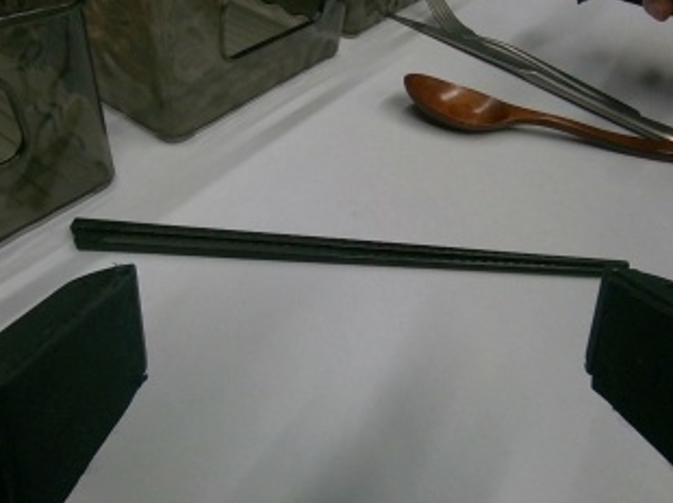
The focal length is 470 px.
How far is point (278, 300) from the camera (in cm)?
18.1
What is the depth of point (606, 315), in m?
0.081
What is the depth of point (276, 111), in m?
0.264
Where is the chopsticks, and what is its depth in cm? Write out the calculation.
Pixel: (341, 250)
Edges: (72, 233), (629, 263)
Span in pixels = √((629 - 72)² + (263 - 233)²) = 558 px
Physical span ≈ 24.3 cm
Distance from the camera = focal length × physical span / span in pixels = 470 × 24.3 / 558 = 20.5 cm
